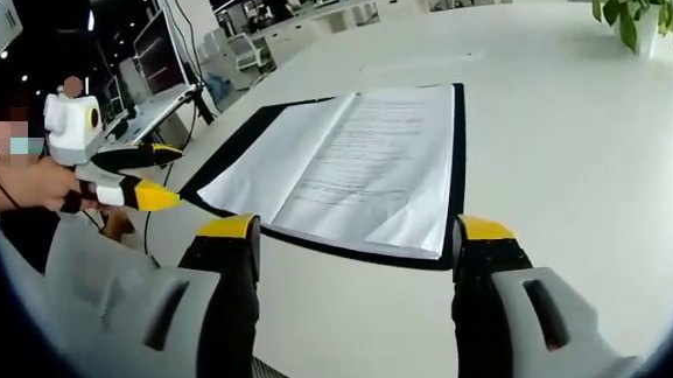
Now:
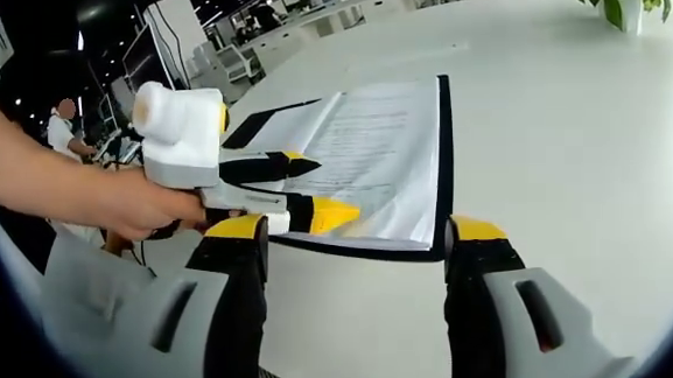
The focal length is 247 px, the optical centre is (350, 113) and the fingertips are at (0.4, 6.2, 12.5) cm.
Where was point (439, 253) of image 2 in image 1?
[447, 261]
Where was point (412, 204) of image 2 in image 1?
[424, 213]
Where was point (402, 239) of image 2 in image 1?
[414, 247]
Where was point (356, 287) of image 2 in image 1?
[362, 288]
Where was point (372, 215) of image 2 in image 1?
[385, 221]
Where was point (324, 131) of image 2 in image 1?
[338, 132]
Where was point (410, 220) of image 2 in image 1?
[422, 229]
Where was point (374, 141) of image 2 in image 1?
[389, 146]
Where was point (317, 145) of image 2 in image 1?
[330, 145]
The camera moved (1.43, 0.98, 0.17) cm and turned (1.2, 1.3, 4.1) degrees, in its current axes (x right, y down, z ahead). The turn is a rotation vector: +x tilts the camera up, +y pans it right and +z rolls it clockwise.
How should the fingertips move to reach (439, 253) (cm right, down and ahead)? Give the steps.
Same point in image 1: (447, 261)
Lens distortion: too large to triangulate
Estimated depth ≈ 16.4 cm
Right of the camera ≈ 7.0 cm
Down from the camera ≈ 11.1 cm
Offset = (right, down, depth) - fingertips = (7.0, 11.1, 16.4) - (0.4, 6.2, 12.5) = (6.6, 4.9, 3.9) cm
Is that point where the fingertips would close? no
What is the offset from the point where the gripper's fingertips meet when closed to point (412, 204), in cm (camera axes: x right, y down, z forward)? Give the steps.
Same point in image 1: (424, 213)
Lens distortion: too large to triangulate
Estimated depth ≈ 19.9 cm
Right of the camera ≈ 5.4 cm
Down from the camera ≈ 7.9 cm
Offset = (right, down, depth) - fingertips = (5.4, 7.9, 19.9) - (0.4, 6.2, 12.5) = (5.0, 1.7, 7.4) cm
Is that point where the fingertips would close? no
